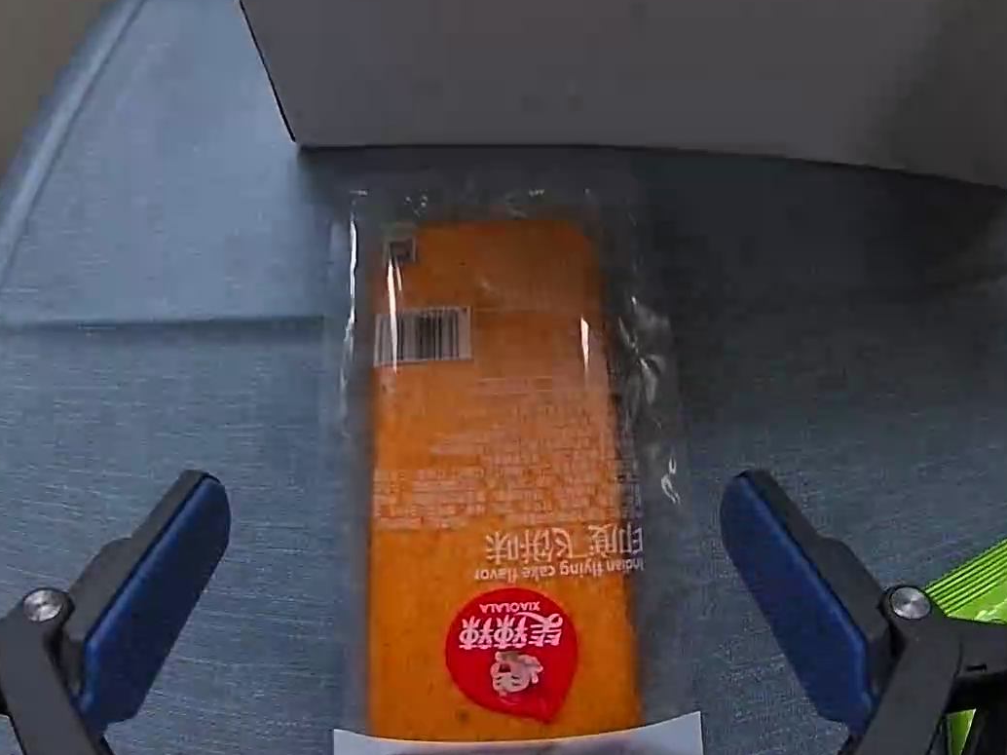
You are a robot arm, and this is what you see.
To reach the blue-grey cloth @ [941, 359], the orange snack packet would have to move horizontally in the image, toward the right.
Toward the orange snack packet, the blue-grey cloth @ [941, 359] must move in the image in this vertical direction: down.
